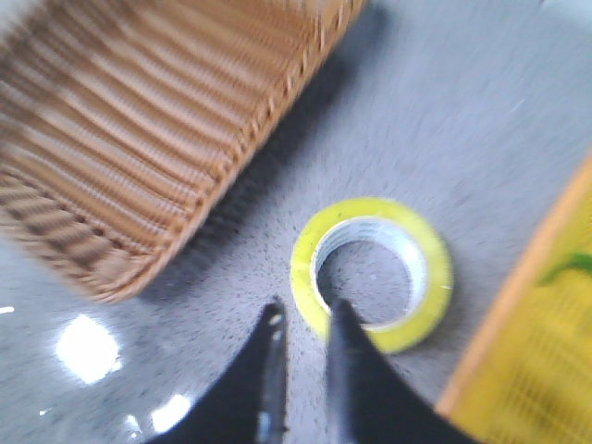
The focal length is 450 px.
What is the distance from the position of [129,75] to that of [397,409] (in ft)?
1.464

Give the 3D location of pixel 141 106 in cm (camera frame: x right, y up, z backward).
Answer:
(-15.0, 10.0, -42.9)

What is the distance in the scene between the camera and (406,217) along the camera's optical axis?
0.338 m

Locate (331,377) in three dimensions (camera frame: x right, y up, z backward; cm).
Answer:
(0.6, -3.1, -8.6)

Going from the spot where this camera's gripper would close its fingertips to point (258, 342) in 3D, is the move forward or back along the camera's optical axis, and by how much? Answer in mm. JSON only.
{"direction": "back", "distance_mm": 27}

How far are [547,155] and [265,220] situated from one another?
9.89 inches

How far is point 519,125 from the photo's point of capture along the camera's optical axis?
1.348 feet

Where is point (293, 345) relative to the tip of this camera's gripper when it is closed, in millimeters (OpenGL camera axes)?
(-5, -72, -237)

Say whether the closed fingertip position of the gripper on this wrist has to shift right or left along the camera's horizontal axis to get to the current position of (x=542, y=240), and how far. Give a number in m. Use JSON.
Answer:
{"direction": "right", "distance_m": 0.165}

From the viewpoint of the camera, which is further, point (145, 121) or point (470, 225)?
point (145, 121)

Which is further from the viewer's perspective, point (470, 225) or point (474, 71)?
point (474, 71)

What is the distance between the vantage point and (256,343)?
90 mm

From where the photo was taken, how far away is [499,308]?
0.975 ft

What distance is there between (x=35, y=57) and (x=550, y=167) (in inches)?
18.22

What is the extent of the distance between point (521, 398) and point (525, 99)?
26.0cm

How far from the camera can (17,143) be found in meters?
0.417

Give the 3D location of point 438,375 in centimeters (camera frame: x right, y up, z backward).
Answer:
(10.3, -12.0, -33.6)

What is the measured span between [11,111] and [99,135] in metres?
0.076

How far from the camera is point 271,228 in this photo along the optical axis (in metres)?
0.390

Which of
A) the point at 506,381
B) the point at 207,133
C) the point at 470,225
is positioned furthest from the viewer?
the point at 207,133

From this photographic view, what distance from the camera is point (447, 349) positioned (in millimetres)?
343

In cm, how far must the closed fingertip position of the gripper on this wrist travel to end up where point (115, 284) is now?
23.4

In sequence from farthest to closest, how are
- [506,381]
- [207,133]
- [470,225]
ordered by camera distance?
[207,133] > [470,225] > [506,381]

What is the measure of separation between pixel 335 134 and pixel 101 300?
0.240 m

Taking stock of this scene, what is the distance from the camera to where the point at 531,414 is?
1.033ft

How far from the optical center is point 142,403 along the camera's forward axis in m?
0.344

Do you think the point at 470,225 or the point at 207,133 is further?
the point at 207,133
